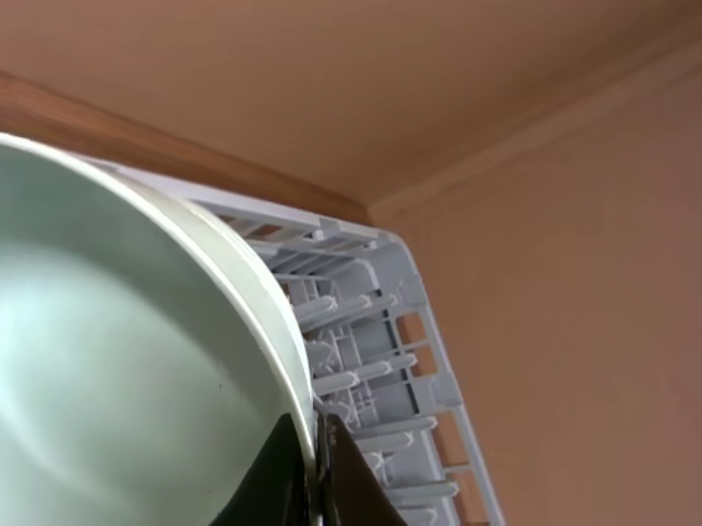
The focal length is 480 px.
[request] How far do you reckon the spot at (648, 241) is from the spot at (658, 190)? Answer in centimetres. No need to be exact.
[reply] 5 cm
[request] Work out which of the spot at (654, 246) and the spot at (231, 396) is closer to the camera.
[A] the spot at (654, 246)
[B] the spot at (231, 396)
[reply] [B]
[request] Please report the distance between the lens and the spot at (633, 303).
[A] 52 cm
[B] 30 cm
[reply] [A]
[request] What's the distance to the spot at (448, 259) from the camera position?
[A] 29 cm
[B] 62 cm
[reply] [B]
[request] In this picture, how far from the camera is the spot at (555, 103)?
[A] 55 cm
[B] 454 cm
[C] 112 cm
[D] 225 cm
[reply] [A]
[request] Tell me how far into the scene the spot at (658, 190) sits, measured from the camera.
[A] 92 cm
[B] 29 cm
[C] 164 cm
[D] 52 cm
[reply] [D]
